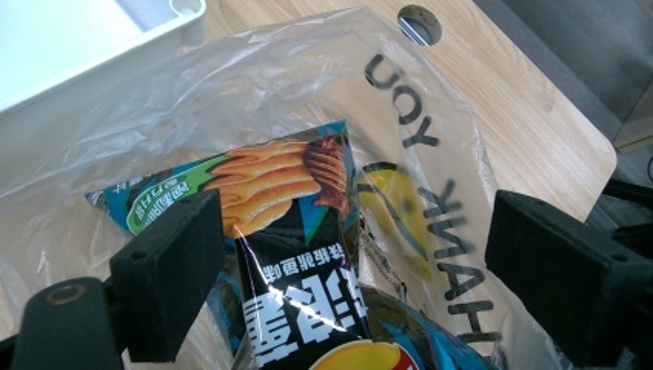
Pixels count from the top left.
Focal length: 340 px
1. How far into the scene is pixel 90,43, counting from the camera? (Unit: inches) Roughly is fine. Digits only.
10
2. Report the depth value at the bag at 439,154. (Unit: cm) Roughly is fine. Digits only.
22
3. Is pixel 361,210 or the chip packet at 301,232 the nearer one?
chip packet at 301,232
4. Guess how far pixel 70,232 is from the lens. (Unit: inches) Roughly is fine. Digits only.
8
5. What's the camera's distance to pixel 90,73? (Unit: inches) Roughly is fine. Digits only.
6
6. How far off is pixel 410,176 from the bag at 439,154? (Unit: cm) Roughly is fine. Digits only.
3
